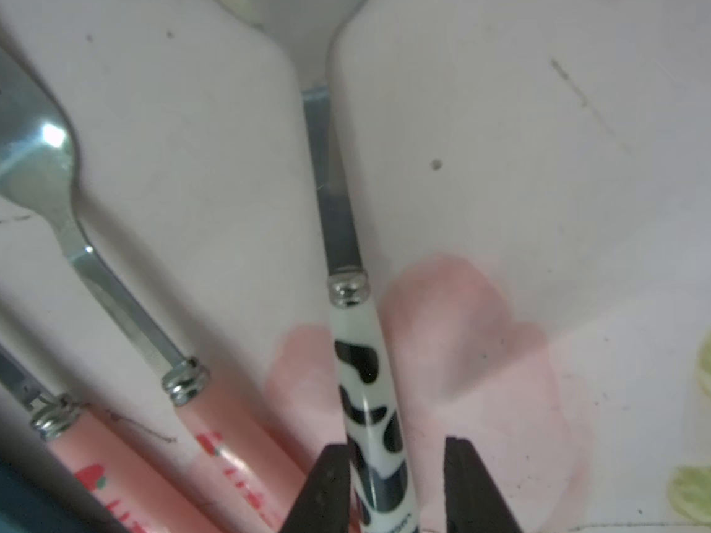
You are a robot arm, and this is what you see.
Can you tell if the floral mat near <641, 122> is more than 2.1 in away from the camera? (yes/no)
yes
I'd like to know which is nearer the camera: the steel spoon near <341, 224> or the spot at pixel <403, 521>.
the steel spoon near <341, 224>
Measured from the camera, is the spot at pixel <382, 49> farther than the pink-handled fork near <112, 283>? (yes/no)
no
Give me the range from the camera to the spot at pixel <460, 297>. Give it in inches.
Approximately 3.7 in.
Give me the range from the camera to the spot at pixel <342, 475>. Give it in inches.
That's 3.5 in.
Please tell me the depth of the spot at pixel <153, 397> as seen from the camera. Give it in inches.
The depth is 4.5 in.
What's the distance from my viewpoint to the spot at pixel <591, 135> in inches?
It's about 3.0 in away.
